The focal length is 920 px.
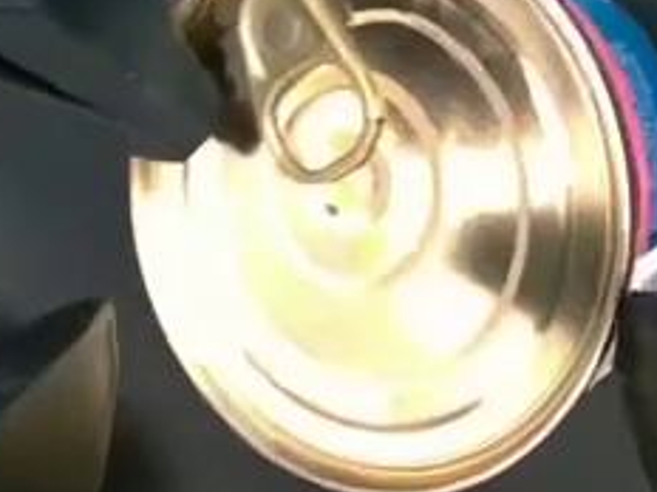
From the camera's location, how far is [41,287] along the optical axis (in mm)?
259

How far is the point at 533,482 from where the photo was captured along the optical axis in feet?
0.571

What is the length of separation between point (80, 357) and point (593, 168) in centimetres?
6.8

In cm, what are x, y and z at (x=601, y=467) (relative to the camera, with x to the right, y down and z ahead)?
(4.7, 3.8, 16.6)

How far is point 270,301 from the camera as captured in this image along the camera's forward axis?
0.487ft

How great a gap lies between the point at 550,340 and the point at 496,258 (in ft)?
0.042

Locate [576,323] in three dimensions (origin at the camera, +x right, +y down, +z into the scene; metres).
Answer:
(0.032, 0.010, 0.123)

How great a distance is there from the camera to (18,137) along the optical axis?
0.839 feet

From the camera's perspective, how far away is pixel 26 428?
7.8cm

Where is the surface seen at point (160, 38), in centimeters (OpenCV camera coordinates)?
(-2.6, -3.2, 14.0)

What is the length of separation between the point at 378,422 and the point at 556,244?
0.039 metres

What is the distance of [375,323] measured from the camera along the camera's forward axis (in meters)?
0.139

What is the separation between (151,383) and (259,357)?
94 mm

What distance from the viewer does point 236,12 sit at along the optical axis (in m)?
0.142

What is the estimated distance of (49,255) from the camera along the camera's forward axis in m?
0.255

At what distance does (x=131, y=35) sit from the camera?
0.447ft

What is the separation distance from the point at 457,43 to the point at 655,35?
0.141ft

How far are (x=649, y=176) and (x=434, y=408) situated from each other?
44 mm
